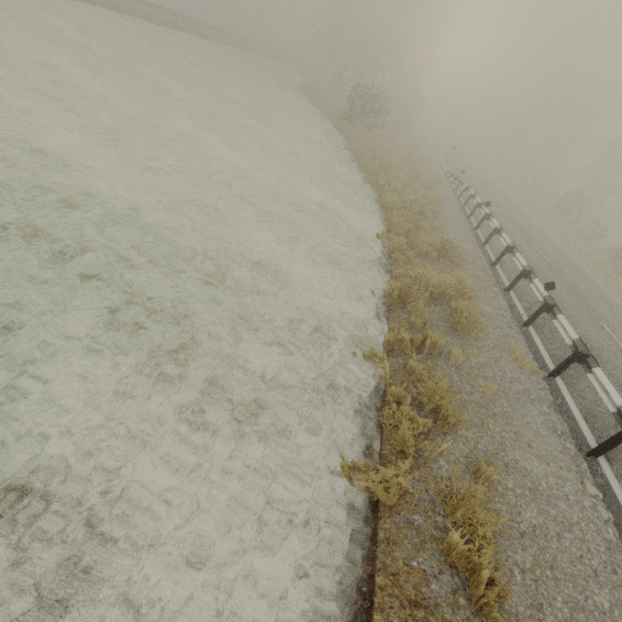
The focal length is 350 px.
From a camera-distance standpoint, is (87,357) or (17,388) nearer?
(17,388)

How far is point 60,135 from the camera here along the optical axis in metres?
9.03

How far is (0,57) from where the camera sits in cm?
1164

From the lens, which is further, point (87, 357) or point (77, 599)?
point (87, 357)

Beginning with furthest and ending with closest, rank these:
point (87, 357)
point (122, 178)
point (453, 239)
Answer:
1. point (453, 239)
2. point (122, 178)
3. point (87, 357)

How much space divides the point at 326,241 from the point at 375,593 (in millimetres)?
8035

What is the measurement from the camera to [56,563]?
9.80ft

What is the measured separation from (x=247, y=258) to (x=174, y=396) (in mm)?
3951

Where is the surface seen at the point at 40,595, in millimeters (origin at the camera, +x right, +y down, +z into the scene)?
(-2124, 2229, 2813)

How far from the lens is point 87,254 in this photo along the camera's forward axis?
603 cm

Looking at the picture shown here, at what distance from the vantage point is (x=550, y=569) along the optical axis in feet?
13.2

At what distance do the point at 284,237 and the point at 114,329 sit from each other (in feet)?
16.8

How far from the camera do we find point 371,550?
12.1ft

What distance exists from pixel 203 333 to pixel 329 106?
101ft

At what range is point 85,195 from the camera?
24.2 ft

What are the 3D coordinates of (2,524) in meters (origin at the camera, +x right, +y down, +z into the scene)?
(-2.62, 1.82, 3.05)

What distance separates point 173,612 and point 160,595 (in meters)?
0.17

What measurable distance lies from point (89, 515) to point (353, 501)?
2.70 meters

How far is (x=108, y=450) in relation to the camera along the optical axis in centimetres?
379

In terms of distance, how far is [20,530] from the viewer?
3067 mm

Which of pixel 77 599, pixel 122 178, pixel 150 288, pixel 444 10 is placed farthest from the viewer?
pixel 444 10

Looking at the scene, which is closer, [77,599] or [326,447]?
[77,599]
